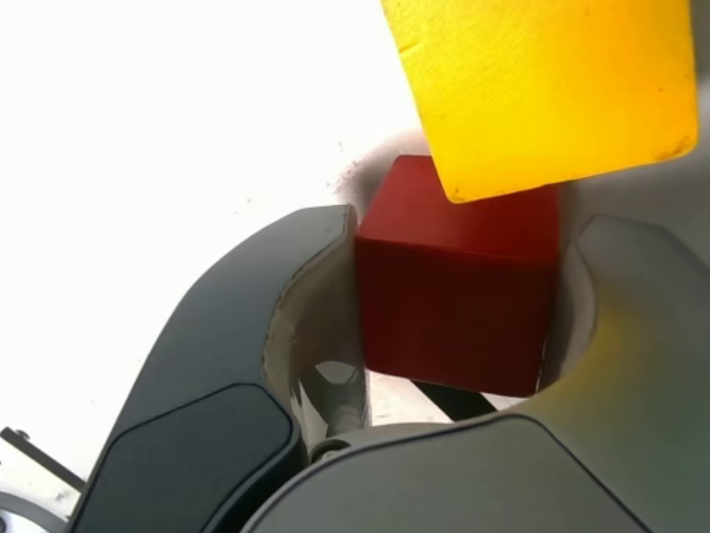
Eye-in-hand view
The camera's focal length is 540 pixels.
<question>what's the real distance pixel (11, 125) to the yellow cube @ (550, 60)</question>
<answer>16.9 cm</answer>
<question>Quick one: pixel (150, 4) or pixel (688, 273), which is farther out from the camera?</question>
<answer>pixel (150, 4)</answer>
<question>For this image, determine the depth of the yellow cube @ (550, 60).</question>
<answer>7.9 cm</answer>
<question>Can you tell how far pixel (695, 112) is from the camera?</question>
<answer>7.8 cm</answer>
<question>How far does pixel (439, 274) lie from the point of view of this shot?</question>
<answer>10.7 cm</answer>
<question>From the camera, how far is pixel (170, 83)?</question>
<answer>14.7 cm</answer>
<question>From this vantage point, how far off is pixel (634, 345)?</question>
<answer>7.0 cm</answer>
